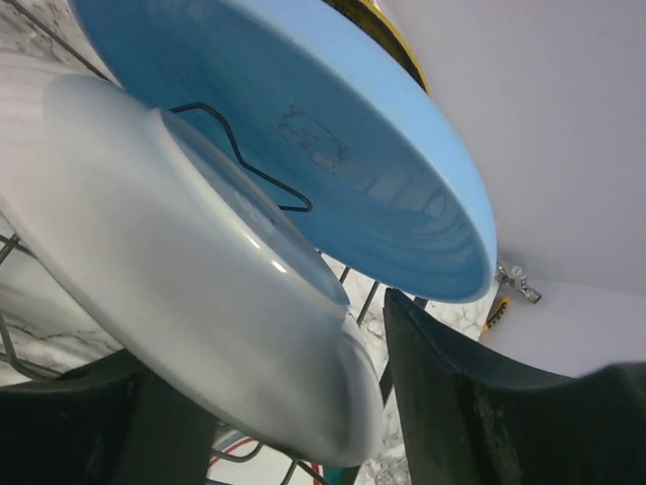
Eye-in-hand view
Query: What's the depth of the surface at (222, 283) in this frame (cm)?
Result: around 8.8 centimetres
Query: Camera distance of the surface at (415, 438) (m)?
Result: around 0.097 metres
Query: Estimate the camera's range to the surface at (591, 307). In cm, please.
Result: around 55.3 centimetres
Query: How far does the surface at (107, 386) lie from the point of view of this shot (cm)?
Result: around 6.3 centimetres
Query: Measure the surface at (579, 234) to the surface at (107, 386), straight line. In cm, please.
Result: around 55.4 centimetres
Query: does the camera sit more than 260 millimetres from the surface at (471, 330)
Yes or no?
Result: yes
